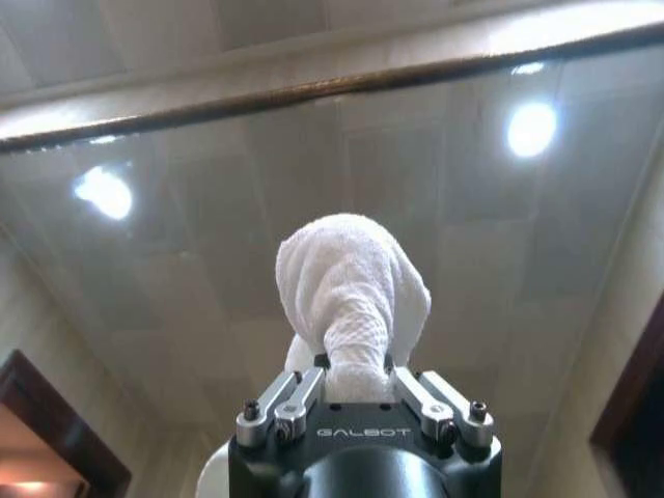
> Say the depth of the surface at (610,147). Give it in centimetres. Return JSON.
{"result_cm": 96.5}
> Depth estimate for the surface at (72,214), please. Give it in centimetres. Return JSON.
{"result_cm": 119.5}
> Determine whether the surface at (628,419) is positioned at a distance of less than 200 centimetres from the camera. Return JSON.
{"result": true}
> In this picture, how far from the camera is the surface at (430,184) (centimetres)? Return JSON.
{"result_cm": 105.1}
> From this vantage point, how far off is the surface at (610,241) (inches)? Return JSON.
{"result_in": 43.6}
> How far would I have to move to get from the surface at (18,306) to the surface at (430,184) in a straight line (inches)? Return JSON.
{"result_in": 62.1}
